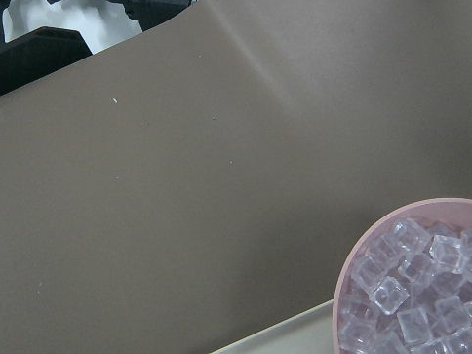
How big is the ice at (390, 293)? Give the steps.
Physical span ≈ 2.5 cm
Opposite edges: (378, 306), (400, 284)
Span in pixels = √((400 - 378)² + (306 - 284)²) = 31 px
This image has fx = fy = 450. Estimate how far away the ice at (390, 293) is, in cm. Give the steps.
Distance = focal length · physical span / span in pixels = 450 · 2.5 / 31 = 36.3 cm
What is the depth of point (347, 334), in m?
0.350
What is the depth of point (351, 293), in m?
0.369
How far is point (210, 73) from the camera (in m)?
0.540
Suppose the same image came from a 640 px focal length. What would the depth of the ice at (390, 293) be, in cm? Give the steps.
Distance = focal length · physical span / span in pixels = 640 · 2.5 / 31 = 51.6 cm
